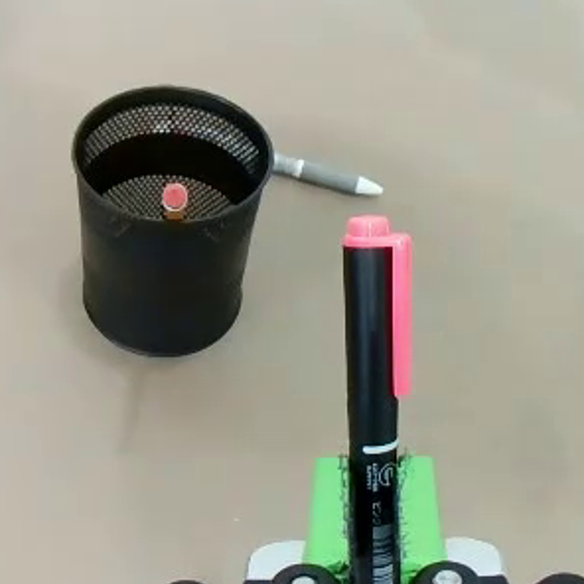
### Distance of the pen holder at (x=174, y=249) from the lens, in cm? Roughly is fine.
Somewhere near 27 cm.

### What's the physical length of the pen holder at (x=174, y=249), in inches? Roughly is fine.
5 in.

